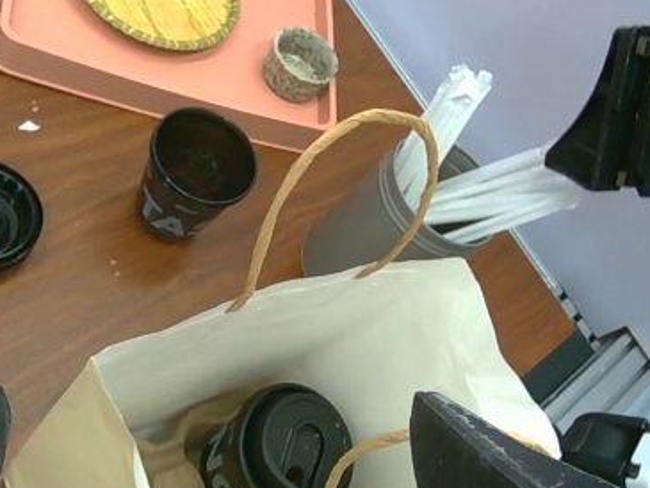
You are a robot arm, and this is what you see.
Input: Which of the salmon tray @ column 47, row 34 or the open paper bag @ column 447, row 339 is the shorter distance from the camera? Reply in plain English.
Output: The open paper bag, it seems.
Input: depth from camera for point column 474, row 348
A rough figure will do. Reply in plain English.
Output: Point column 474, row 348 sits about 37 cm away.
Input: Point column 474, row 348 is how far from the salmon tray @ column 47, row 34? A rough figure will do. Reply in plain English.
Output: Looks like 48 cm.
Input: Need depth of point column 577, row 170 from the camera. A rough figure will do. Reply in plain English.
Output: I'd estimate 50 cm.
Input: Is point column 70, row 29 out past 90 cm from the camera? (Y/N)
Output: N
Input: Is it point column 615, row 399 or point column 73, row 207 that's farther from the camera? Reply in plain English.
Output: It would be point column 615, row 399.
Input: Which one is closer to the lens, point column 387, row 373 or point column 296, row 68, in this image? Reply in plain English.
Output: Should be point column 387, row 373.
